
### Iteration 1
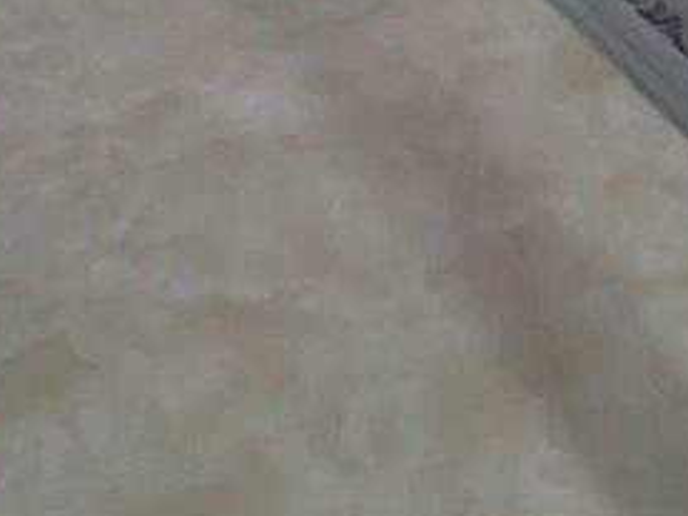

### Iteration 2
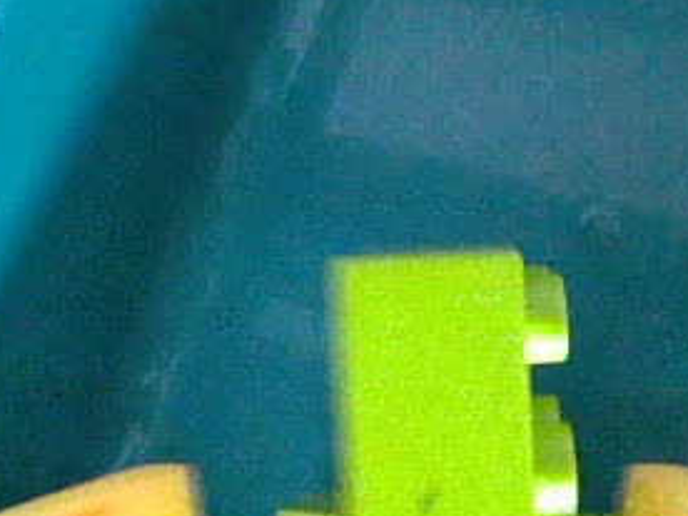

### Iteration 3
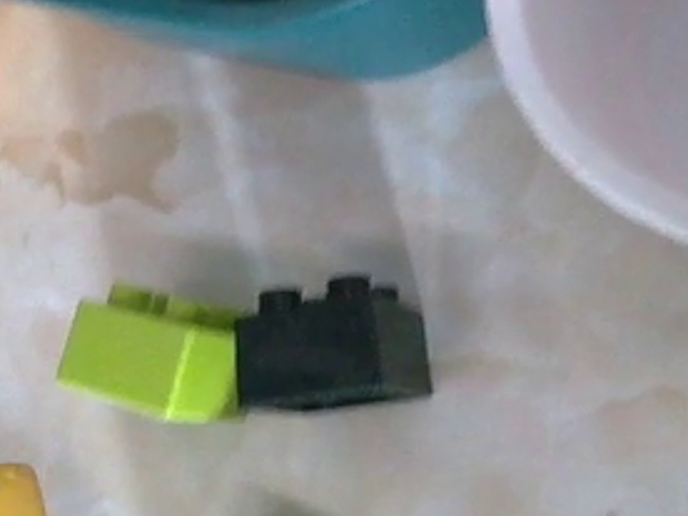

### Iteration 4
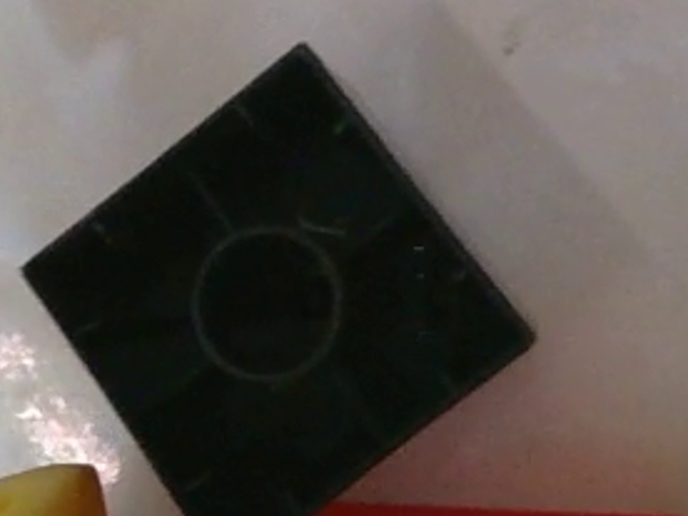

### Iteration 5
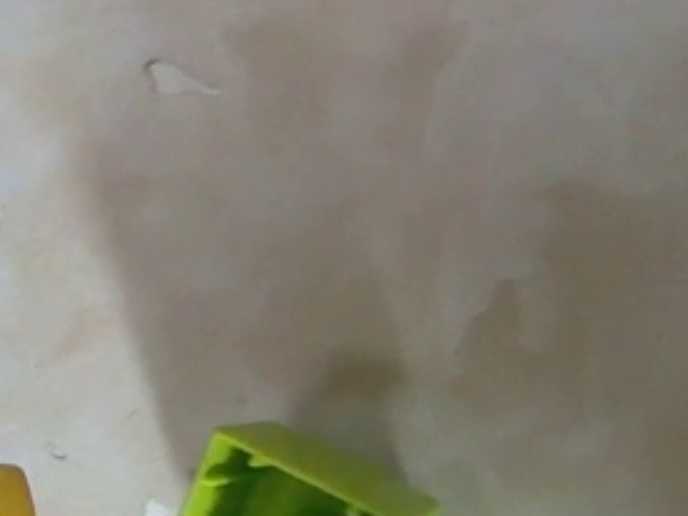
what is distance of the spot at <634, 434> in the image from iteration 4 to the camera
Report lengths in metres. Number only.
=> 0.098
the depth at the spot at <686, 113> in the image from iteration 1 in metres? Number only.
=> 0.417
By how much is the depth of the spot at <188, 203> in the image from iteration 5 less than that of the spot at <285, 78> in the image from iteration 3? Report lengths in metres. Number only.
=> 0.072
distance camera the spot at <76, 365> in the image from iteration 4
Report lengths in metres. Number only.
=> 0.111
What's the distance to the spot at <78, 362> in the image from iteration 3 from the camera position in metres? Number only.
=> 0.222
